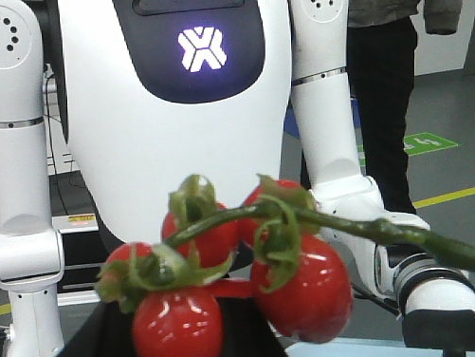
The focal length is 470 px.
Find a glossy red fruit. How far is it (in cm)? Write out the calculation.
Pixel: (312, 308)
Endpoints: (265, 316), (347, 270)
Apparent span = √((347 − 265)² + (316 − 270)²) = 94 px
True span ≈ 1.9 cm
Depth = focal length × true span ÷ apparent span = 470 × 1.9 ÷ 94 = 9.5 cm
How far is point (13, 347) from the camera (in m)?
0.724
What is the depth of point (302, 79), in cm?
68.9
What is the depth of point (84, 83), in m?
0.546
